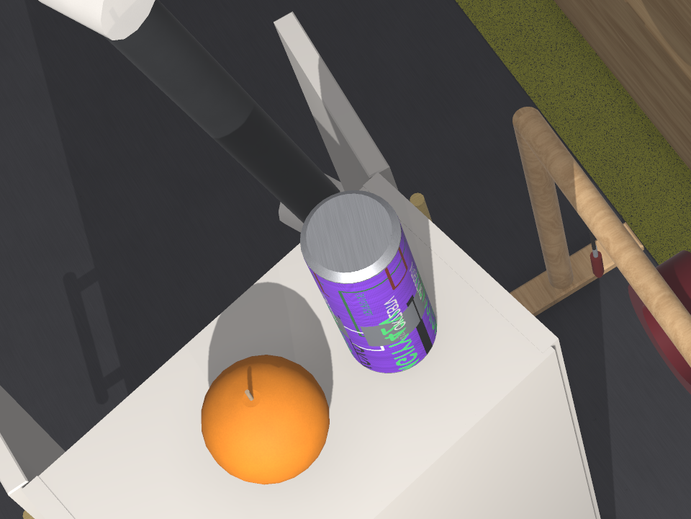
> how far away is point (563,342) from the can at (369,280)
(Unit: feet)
2.6 feet
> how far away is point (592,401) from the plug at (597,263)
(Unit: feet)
0.7 feet
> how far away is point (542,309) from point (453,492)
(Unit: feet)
2.1 feet
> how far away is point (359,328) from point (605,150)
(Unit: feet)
6.2 feet
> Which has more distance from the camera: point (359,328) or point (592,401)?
Point (592,401)
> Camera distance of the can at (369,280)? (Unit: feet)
3.2 feet
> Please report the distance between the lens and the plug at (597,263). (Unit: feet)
5.0 feet
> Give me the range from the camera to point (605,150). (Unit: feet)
9.3 feet
